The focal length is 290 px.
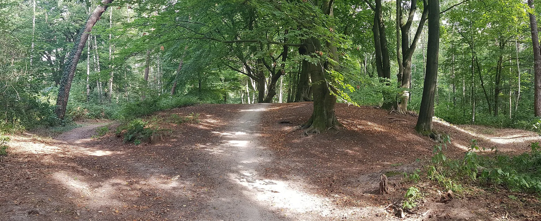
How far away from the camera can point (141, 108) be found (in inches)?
526

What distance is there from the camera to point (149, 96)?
14079 mm

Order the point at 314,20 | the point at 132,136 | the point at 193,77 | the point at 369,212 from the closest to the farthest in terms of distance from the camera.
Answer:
1. the point at 369,212
2. the point at 314,20
3. the point at 132,136
4. the point at 193,77

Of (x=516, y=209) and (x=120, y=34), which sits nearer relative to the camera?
(x=516, y=209)

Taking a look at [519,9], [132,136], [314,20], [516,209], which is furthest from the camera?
[519,9]

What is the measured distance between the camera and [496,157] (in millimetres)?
5814

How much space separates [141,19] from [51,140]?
5.31 metres

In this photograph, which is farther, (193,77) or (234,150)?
(193,77)

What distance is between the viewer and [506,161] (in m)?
5.54

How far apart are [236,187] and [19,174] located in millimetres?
4127

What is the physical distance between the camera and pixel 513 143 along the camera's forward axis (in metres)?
11.1

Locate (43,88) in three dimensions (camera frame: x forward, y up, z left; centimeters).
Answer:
(1321, 101, 1057)

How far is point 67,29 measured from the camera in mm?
26312

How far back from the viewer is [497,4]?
1235cm

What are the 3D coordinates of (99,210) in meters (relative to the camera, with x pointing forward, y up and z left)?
(4.64, -1.63, 2.79)

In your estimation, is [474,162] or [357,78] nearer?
[474,162]

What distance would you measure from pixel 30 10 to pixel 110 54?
9.24m

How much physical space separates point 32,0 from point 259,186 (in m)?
30.2

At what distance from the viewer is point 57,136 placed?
11670 mm

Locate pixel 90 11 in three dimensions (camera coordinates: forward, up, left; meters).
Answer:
(24.69, 8.57, 15.64)

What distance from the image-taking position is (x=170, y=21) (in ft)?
33.2

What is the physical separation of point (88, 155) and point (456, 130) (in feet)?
48.1

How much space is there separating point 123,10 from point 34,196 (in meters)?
27.4
